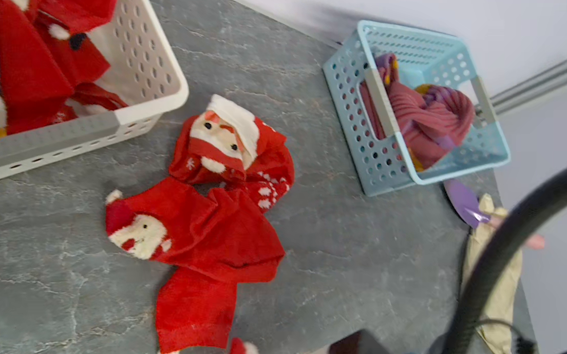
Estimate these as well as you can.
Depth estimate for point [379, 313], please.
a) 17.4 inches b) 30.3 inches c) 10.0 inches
a)
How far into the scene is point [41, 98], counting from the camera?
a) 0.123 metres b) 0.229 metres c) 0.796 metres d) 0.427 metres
b)
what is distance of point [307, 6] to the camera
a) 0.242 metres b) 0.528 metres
b)
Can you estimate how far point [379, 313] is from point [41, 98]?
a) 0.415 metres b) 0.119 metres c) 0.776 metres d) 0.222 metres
a)
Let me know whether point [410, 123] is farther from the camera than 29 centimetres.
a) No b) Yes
b)
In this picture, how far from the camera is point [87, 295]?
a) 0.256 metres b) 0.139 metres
a)
